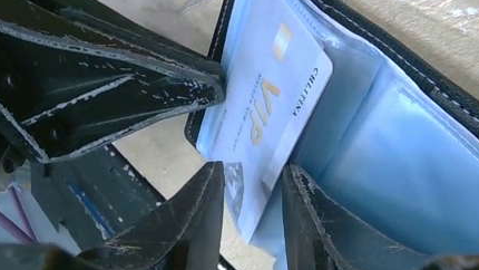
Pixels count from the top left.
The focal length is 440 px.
Question: What is the current distance between the fingertips and the white VIP credit card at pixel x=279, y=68?
Answer: Around 3.6 cm to the white VIP credit card.

